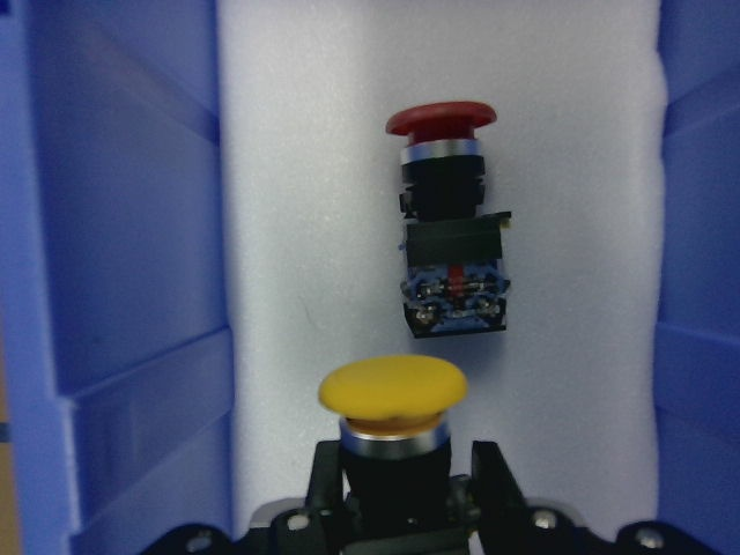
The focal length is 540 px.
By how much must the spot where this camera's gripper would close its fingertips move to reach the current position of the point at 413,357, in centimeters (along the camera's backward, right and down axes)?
(-0.8, 0.0, -3.3)

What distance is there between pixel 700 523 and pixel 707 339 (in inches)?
2.57

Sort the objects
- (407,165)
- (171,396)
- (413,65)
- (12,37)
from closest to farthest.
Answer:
(12,37) → (171,396) → (407,165) → (413,65)

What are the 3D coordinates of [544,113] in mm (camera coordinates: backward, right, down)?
(-210, 67, -65)

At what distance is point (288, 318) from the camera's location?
216 mm

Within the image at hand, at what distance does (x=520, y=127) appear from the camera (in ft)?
0.689

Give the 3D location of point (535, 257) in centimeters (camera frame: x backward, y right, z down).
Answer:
(-21.2, 6.4, -0.9)

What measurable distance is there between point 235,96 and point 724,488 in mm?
222

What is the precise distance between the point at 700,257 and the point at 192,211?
176 millimetres

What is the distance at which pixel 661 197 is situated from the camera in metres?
0.207

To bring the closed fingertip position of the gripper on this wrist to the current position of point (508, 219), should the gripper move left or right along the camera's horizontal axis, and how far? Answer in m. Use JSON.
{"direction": "right", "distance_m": 0.034}

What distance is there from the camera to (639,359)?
21.1 centimetres

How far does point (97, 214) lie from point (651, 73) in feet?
0.657

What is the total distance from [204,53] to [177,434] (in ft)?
0.444

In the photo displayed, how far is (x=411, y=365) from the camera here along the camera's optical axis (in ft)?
0.531

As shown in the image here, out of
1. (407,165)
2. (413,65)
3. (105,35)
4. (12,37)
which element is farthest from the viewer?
(413,65)

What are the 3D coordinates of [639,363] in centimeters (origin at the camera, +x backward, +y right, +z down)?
(-21.1, 10.5, 3.3)

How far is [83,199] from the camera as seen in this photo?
0.124 m

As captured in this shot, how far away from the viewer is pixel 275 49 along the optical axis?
21.1 cm

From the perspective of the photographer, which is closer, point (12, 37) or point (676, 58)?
point (12, 37)

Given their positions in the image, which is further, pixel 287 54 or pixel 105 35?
pixel 287 54

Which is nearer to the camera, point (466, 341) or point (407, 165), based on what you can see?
point (407, 165)

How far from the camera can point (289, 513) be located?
0.113 metres

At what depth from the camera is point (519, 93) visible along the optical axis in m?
0.210

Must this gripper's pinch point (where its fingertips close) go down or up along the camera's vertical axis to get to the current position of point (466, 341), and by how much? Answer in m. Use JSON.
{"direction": "up", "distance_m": 0.033}

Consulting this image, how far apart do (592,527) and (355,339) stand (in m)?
0.121

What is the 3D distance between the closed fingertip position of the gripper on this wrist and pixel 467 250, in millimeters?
73
